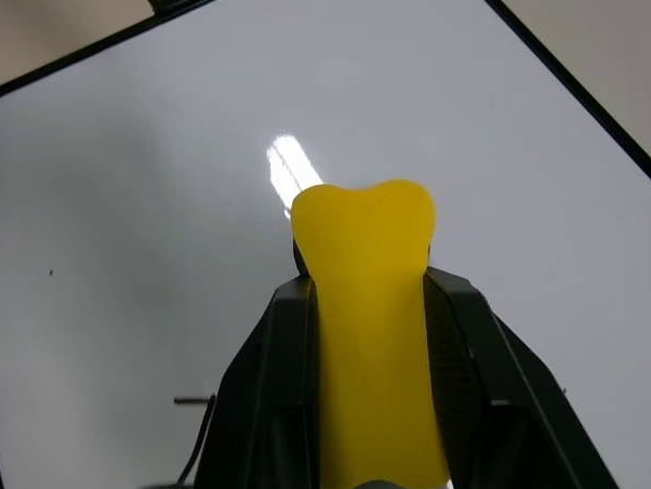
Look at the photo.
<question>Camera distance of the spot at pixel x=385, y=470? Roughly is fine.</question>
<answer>approximately 8 centimeters</answer>
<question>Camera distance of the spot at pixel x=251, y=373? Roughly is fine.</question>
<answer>approximately 7 centimeters</answer>
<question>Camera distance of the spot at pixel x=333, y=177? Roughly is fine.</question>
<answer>approximately 14 centimeters</answer>
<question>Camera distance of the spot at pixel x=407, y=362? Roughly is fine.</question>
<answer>approximately 9 centimeters</answer>
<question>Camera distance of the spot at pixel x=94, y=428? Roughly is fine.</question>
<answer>approximately 11 centimeters</answer>
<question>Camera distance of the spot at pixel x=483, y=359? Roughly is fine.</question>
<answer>approximately 6 centimeters</answer>
